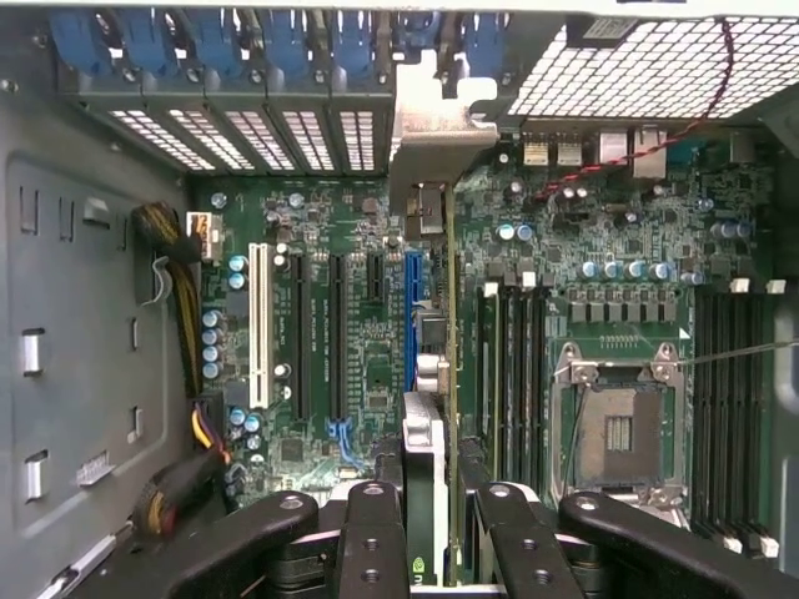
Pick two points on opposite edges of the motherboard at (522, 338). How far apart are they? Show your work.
Physical span: about 31.4 cm
Edges: (204, 338), (769, 338)
Span in pixels = 769 - 204 = 565 px
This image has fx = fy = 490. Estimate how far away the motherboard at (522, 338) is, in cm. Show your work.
Depth = focal length * physical span / span in pixels = 490 * 31.4 / 565 = 27.2 cm
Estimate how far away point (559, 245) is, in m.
0.27
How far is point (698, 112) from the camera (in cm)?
22.5
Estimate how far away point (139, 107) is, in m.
0.17
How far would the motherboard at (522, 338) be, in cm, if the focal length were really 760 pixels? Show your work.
Depth = focal length * physical span / span in pixels = 760 * 31.4 / 565 = 42.2 cm
